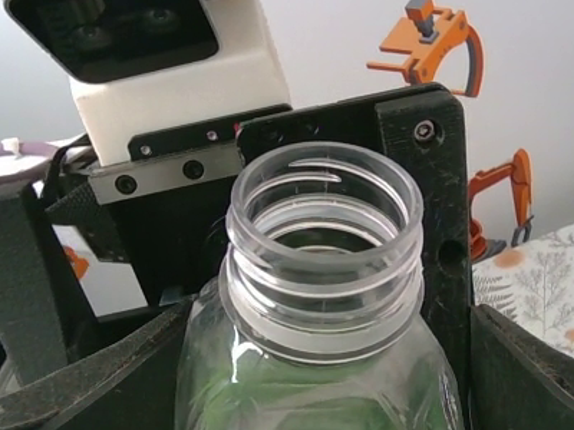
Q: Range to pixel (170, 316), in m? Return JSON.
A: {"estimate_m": 0.131}
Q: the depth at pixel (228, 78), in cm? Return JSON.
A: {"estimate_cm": 16.4}
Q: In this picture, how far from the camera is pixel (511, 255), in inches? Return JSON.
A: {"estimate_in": 30.0}
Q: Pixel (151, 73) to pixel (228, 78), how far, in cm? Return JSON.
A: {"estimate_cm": 2.1}
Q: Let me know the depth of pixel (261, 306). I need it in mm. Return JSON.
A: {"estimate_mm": 102}
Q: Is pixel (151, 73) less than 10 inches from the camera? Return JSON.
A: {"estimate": true}
